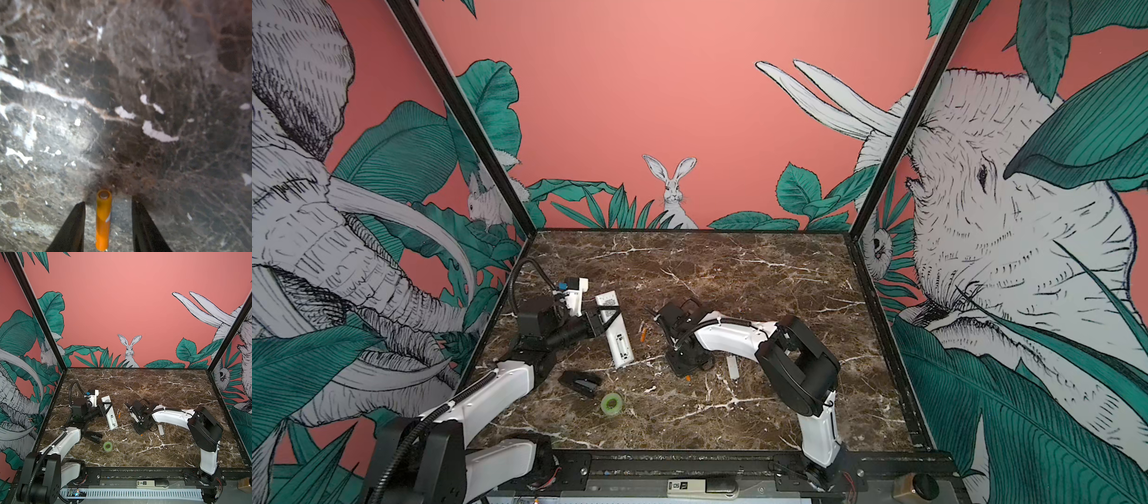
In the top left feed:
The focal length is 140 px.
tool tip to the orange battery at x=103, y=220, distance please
The gap is 0.6cm.
